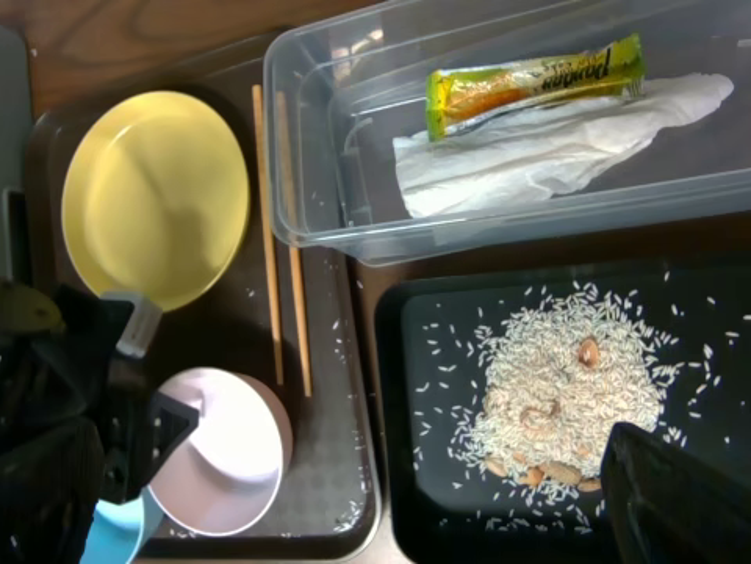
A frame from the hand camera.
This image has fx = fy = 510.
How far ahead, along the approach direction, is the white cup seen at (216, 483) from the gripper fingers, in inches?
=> Estimated 8.6in.
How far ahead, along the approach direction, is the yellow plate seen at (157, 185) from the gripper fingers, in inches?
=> Estimated 14.2in.
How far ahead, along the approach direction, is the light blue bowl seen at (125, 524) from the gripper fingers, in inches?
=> Estimated 9.0in.
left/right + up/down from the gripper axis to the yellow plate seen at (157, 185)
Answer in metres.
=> Go 0.166m to the left and 0.037m down.
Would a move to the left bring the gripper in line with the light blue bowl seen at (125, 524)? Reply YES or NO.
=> YES
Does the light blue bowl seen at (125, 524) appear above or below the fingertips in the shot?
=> The light blue bowl seen at (125, 524) appears below the fingertips in the shot.
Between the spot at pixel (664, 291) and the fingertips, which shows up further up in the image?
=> The spot at pixel (664, 291) is further up in the image.
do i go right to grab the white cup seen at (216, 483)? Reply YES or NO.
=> NO
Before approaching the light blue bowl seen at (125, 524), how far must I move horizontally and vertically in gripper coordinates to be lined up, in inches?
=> It's 7.4in to the left and 11.6in down.
